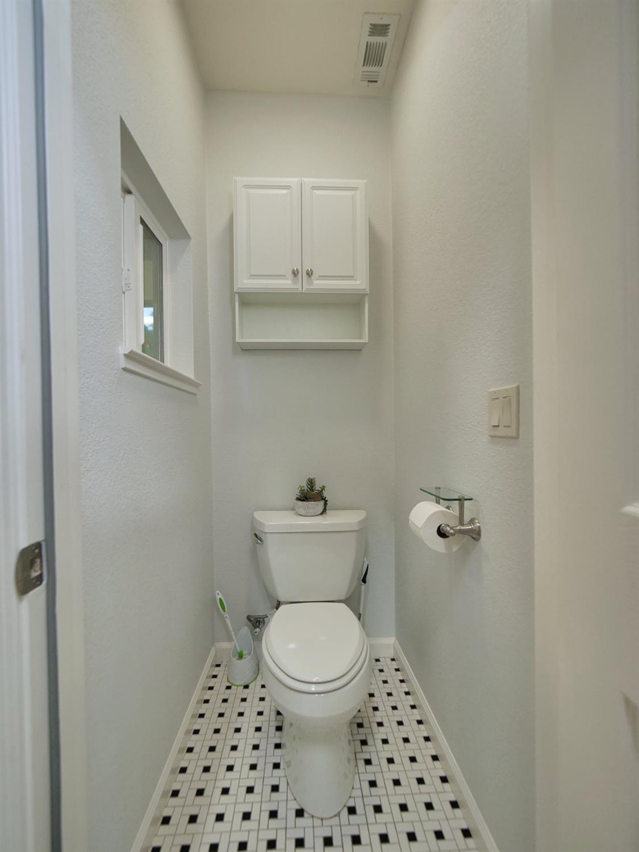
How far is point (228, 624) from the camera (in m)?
1.56
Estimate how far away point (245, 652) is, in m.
1.50
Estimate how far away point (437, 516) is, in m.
0.90
